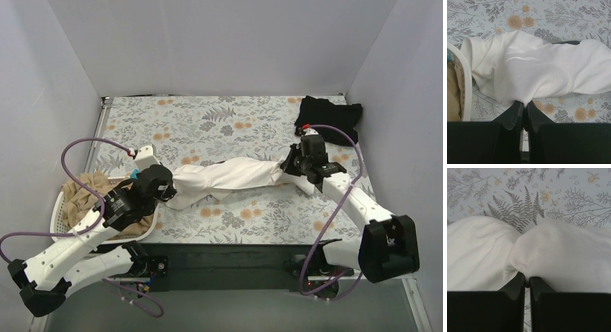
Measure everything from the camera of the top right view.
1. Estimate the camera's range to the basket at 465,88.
23.6 cm, roughly.
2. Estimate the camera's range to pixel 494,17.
35.2 cm, roughly.
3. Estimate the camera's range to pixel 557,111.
38.8 cm, roughly.
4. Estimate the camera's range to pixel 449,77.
24.6 cm, roughly.
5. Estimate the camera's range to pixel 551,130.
3.9 cm, roughly.
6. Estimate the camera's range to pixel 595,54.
37.8 cm, roughly.
